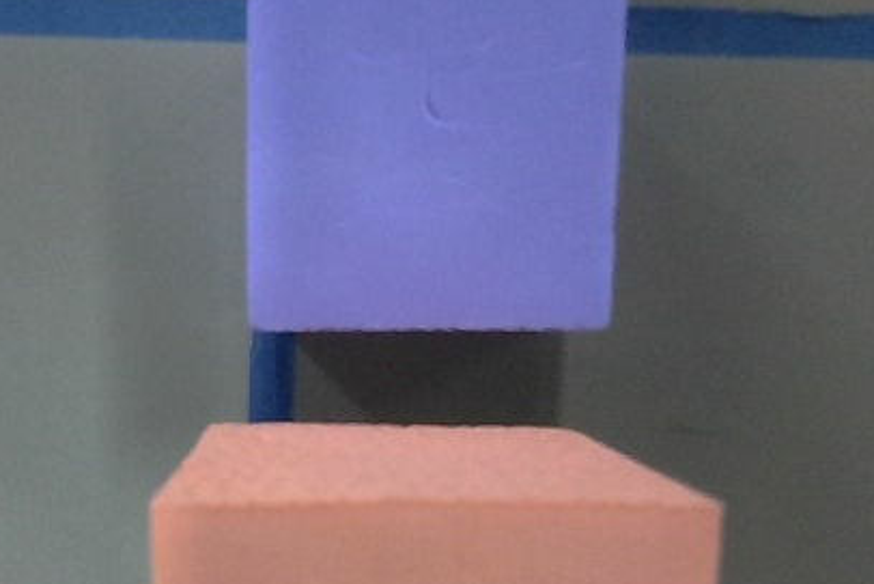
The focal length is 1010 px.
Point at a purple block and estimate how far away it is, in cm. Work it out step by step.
Pixel: (435, 76)
Edge pixels: (250, 134), (618, 134)
Apparent size = 618 - 250 = 368 px
Physical size ≈ 5.8 cm
Depth = focal length · physical size / apparent size = 1010 · 5.8 / 368 = 15.9 cm
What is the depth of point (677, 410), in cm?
22.7
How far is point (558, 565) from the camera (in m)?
0.107
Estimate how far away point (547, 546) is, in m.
0.107
